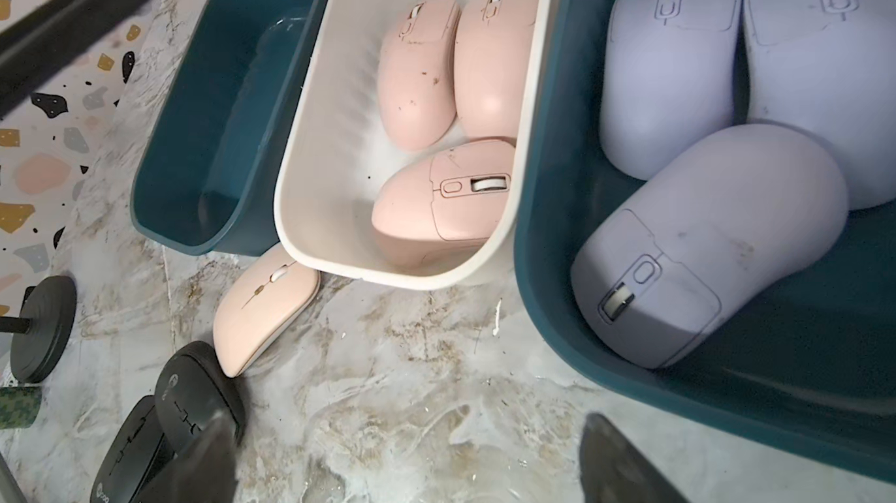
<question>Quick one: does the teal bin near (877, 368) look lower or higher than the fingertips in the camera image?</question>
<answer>Higher</answer>
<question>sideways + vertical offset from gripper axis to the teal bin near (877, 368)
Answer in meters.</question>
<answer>Right by 0.175 meters / down by 0.041 meters</answer>
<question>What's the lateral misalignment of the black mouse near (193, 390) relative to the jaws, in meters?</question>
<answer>Left by 0.163 meters</answer>
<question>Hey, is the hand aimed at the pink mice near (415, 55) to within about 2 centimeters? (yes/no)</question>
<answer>No</answer>
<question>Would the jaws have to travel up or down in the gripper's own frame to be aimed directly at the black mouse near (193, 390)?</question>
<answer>Down</answer>
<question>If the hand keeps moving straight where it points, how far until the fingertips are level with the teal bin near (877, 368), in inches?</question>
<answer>~2.3 inches</answer>
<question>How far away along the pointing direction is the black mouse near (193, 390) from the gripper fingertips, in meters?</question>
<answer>~0.167 meters</answer>
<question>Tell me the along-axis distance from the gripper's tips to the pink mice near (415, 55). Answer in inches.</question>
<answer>~9.2 inches</answer>
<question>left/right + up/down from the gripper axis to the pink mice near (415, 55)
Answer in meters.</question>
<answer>Right by 0.002 meters / up by 0.033 meters</answer>
